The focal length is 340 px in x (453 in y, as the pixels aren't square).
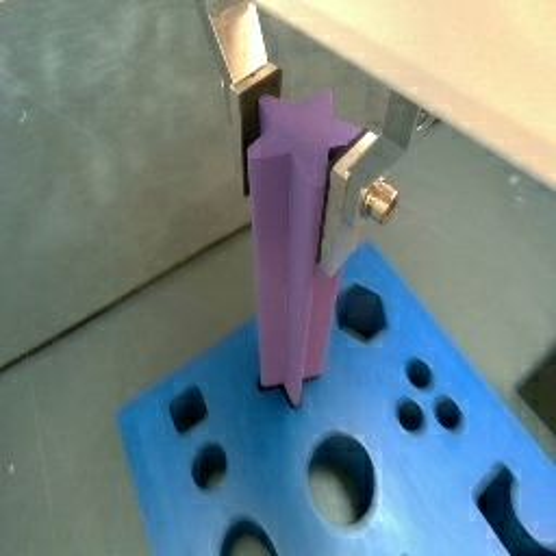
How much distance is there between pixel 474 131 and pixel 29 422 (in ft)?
1.099

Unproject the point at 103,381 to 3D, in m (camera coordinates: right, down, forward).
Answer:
(-0.146, 0.065, 0.293)

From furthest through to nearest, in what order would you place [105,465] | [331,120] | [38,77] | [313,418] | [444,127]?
[444,127], [38,77], [105,465], [313,418], [331,120]

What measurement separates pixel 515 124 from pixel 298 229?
0.274 ft

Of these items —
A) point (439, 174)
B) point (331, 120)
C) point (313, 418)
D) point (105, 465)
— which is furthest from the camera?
point (439, 174)

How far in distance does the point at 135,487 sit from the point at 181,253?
0.181 meters

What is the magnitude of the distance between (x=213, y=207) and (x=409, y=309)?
0.203 metres

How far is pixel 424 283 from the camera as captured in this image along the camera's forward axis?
345mm

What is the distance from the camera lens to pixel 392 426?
0.738ft

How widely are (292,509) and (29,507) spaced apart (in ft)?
0.640

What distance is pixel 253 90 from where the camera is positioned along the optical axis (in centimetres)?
13.0

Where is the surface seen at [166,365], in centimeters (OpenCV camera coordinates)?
(-9.3, 5.7, 30.0)

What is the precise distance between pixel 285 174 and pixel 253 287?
0.217 meters

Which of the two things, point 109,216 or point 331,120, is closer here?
point 331,120

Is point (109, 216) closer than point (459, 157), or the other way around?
point (109, 216)

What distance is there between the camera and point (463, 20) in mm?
62

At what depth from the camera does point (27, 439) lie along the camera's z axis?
0.268 metres

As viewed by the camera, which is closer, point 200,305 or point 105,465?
point 105,465

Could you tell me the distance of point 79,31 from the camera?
0.293 m

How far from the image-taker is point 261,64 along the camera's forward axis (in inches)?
5.19

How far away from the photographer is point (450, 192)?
0.412 meters

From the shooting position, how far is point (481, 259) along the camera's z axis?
0.361 metres

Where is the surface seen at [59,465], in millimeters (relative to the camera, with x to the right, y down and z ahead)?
(-163, 107, 259)
